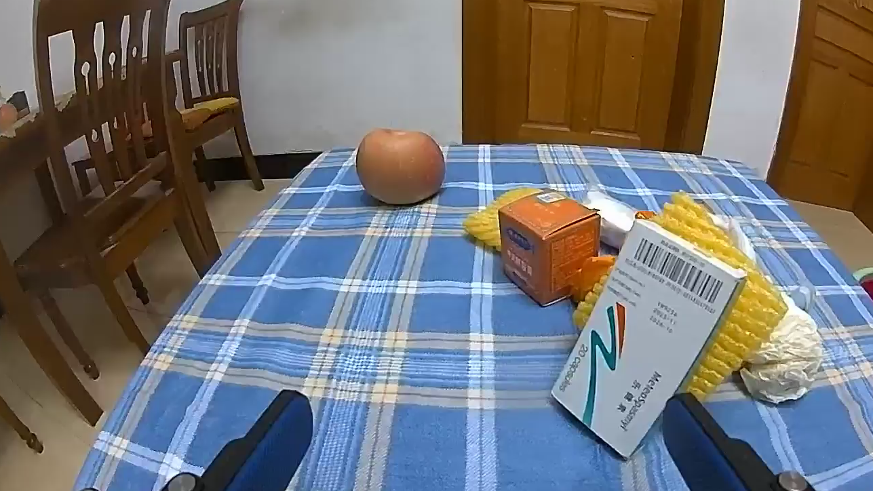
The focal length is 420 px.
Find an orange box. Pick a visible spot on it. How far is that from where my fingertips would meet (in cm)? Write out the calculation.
Where the fingertips would meet: at (490, 384), depth ≈ 13.1 cm
Orange box: at (547, 231), depth ≈ 22.2 cm
Ahead = object depth - fingertip depth = 22.2 - 13.1 = 9.1 cm
Right of the fingertips ≈ 3.0 cm
Down from the fingertips ≈ -5.8 cm
Straight-line distance = sqrt(ahead^2 + right^2 + down^2) = sqrt(9.1^2 + 3.0^2 + (-5.8)^2) = 11.2 cm
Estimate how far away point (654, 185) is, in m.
0.392
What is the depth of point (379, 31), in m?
1.354
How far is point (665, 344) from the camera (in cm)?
14.8
